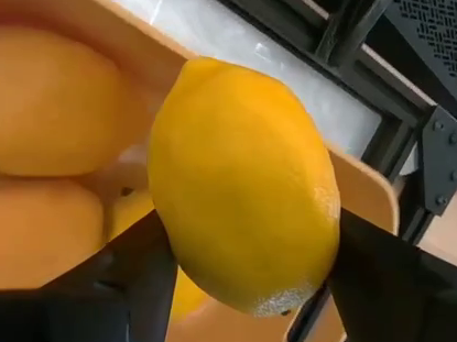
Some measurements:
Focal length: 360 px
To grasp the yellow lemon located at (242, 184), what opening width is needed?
Roughly 4 centimeters.
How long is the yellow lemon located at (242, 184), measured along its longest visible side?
I'd put the yellow lemon located at (242, 184) at 6 centimeters.
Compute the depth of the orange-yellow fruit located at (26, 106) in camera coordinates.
Approximately 13 centimeters.
